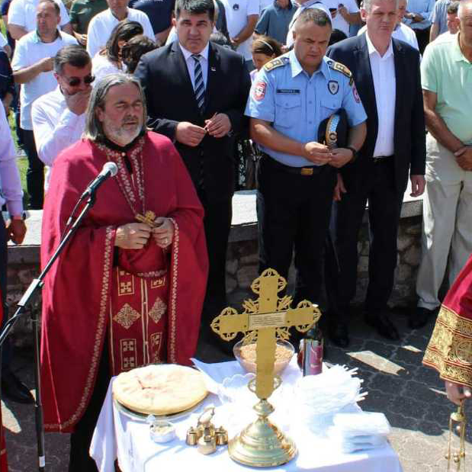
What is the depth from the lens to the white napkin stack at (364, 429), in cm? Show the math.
Opposite edges: (331, 431), (390, 431)
True size across the line of sight ≈ 23.1 cm
Apparent size = 390 - 331 = 59 px
Focal length ≈ 990 px
Distance from the camera = focal length × true size / apparent size = 990 × 23.1 / 59 = 387.6 cm
